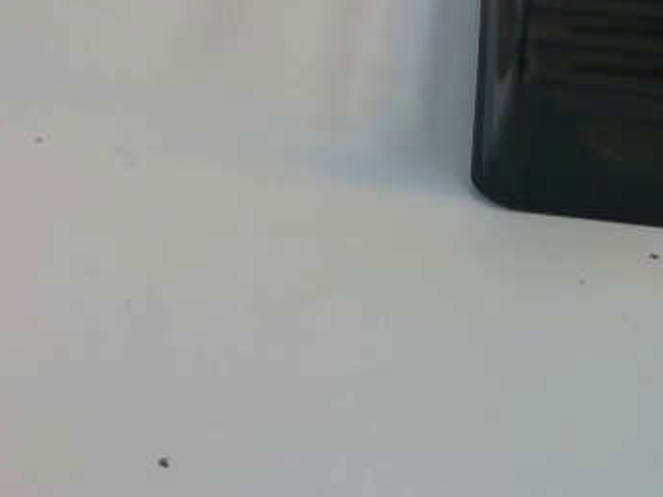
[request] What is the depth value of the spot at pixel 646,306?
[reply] Around 35.4 cm
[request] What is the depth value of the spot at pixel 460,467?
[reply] Around 30.6 cm
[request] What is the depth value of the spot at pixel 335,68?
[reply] Around 45.9 cm
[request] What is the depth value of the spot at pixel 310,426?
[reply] Around 31.8 cm
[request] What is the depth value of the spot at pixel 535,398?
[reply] Around 32.5 cm
